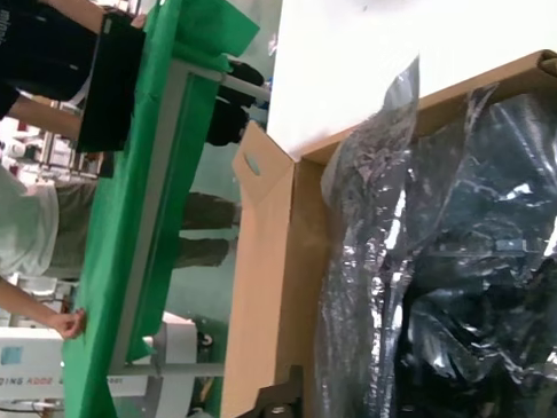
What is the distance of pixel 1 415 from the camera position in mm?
5586

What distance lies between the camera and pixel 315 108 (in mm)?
404

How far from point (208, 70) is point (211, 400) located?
1675 mm

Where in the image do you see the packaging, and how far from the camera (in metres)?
(477, 284), 0.197 metres

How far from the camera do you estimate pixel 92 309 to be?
1.252m

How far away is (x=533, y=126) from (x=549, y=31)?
0.076 m

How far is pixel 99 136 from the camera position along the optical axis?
1.149 meters

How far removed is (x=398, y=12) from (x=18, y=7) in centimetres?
124.9

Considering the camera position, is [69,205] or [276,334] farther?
[69,205]

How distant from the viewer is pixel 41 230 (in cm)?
164.1

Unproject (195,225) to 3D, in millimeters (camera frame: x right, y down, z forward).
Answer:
(-342, 67, 1891)

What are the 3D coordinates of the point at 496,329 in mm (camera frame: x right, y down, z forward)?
(94, 52, 187)

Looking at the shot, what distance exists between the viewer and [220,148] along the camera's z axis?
9.039 ft

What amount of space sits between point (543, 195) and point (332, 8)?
0.996 feet

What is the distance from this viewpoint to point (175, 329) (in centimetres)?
232.0

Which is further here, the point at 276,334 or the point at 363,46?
the point at 363,46

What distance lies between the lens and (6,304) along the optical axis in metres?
1.367

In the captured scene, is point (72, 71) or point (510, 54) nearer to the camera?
point (510, 54)
